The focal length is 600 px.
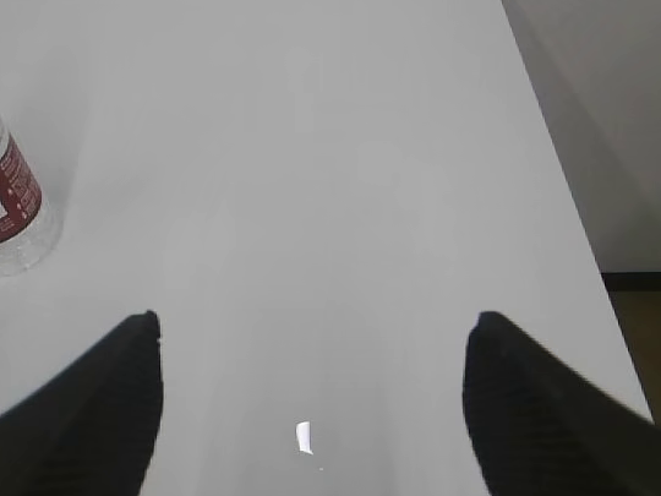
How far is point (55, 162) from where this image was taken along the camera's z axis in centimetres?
43.2

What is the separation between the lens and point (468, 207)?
16.67 inches

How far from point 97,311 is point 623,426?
0.339 m

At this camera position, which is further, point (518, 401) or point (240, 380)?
point (240, 380)

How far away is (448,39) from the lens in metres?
0.530

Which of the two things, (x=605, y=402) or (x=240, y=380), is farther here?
(x=240, y=380)

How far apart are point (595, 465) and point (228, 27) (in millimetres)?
521

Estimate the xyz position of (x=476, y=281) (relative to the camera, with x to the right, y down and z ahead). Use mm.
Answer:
(93, 21, 389)

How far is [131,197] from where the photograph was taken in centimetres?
41.7

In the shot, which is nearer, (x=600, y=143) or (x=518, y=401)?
(x=518, y=401)

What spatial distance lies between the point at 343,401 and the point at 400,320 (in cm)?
6.2

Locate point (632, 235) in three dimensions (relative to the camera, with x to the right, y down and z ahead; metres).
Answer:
(0.510, -0.022, 1.037)

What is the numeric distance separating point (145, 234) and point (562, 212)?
287 millimetres

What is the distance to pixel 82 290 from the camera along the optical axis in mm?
375

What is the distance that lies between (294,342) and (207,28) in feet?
1.033

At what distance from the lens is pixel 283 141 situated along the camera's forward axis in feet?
1.485

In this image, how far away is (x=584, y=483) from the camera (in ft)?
0.255

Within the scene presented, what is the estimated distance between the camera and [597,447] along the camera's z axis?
76 mm

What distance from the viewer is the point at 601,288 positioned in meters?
0.390

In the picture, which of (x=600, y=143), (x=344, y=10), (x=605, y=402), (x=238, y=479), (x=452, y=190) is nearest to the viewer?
(x=605, y=402)

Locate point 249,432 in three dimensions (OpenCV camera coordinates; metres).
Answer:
(-0.044, 0.099, 0.329)

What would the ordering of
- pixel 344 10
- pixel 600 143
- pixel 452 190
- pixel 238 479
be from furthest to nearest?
pixel 600 143
pixel 344 10
pixel 452 190
pixel 238 479

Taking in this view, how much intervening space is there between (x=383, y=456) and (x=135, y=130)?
0.296 meters
